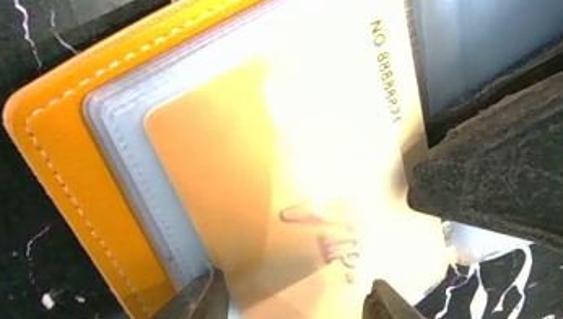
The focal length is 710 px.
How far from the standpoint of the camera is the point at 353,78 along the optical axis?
0.465 feet

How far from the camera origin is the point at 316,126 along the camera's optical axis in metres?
0.14

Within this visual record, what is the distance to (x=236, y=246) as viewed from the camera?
0.15 metres

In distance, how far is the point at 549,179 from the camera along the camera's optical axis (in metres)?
0.14

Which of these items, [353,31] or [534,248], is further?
[534,248]

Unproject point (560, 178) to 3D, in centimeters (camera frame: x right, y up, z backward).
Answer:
(5.4, -0.4, -13.4)

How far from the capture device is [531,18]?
15.1 cm

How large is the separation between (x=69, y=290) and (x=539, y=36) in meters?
0.11

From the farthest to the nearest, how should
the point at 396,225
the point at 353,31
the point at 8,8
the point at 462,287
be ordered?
the point at 462,287
the point at 396,225
the point at 353,31
the point at 8,8

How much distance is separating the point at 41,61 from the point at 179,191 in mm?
34

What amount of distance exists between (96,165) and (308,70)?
0.142ft

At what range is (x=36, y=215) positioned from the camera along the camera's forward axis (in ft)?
0.44

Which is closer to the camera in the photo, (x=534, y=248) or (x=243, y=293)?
(x=243, y=293)

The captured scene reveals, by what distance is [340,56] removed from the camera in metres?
0.14

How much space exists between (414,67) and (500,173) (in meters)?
0.03

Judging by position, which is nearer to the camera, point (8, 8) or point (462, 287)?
point (8, 8)

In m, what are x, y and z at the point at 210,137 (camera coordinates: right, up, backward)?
(-0.013, 0.004, -0.133)

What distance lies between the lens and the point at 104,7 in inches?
4.87

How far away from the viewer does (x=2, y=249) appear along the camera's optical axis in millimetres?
135

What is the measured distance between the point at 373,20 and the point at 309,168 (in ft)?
0.11

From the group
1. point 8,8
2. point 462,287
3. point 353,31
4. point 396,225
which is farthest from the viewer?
point 462,287

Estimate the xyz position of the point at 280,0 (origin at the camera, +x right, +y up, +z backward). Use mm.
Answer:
(0, 28, -129)

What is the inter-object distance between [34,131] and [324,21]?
0.06 metres
